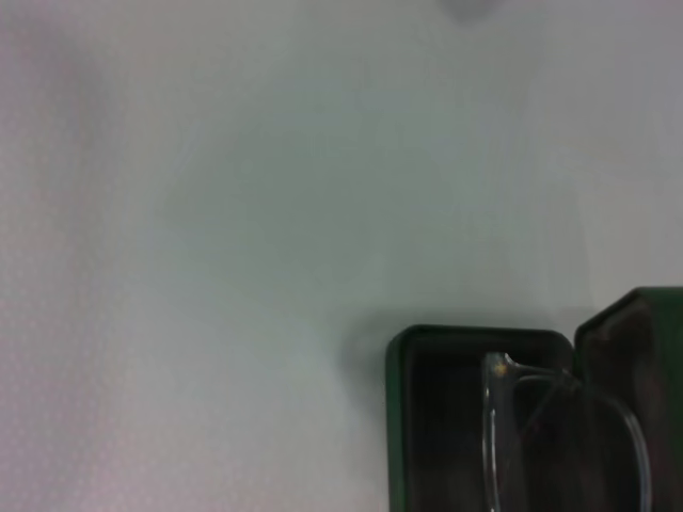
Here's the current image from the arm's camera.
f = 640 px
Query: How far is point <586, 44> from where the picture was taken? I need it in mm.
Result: 315 mm
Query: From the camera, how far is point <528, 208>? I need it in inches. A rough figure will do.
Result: 11 in
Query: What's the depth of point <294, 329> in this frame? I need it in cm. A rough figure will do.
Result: 23 cm
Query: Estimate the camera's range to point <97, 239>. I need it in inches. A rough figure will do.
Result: 9 in
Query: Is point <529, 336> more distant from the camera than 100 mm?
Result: Yes
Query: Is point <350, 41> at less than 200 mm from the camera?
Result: No
